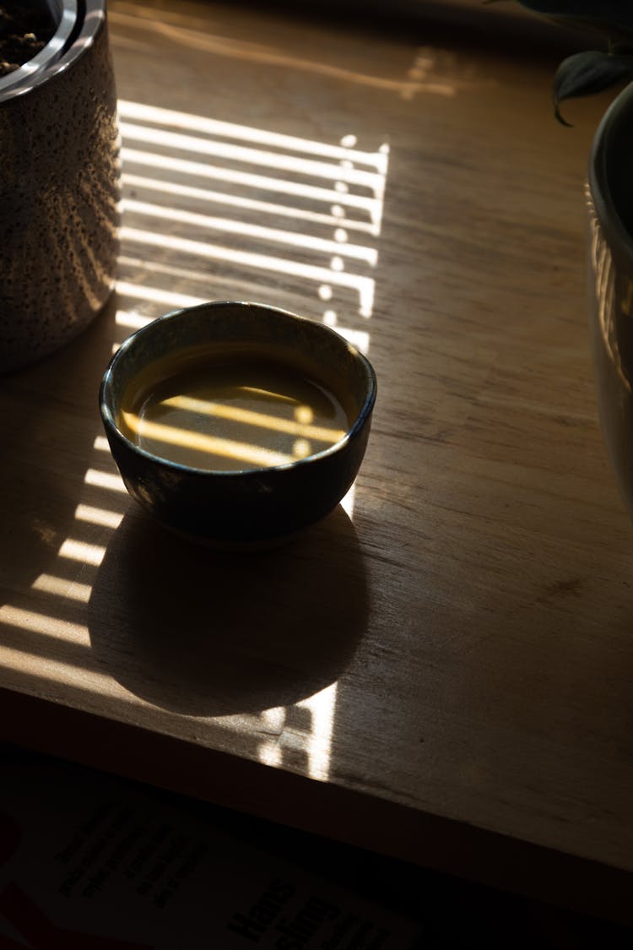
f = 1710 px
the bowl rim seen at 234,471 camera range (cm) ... 56.3
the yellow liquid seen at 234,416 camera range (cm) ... 60.7
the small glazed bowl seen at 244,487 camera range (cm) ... 56.0
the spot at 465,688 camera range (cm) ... 57.1
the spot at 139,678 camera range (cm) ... 56.9
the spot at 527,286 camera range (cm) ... 71.4
